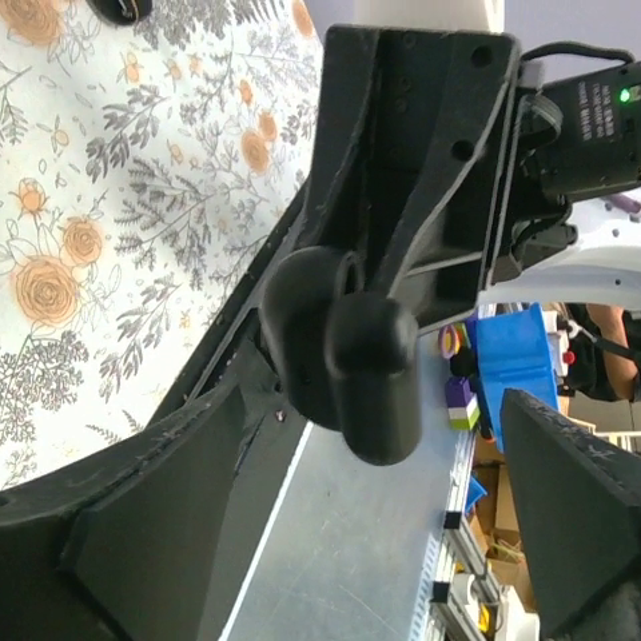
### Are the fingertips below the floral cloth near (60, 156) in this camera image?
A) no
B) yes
B) yes

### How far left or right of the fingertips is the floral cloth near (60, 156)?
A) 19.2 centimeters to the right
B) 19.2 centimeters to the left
B) 19.2 centimeters to the left

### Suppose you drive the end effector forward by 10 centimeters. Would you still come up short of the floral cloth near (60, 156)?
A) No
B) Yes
B) Yes

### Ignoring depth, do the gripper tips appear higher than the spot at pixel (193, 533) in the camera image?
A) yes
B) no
A) yes

